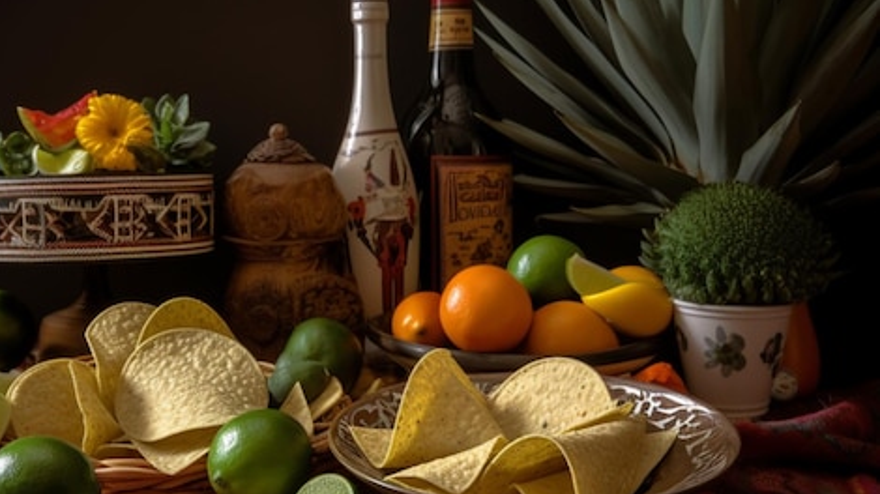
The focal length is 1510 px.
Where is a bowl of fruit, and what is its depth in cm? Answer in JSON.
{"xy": [532, 313], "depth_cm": 113.7}
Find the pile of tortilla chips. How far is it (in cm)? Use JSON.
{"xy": [148, 384], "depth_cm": 102.0}
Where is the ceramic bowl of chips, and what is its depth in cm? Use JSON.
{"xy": [532, 448], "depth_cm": 87.8}
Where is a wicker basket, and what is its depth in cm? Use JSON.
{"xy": [132, 468], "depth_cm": 96.0}
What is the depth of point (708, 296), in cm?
110.7
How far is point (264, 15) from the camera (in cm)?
144.8
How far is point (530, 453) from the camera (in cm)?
88.0
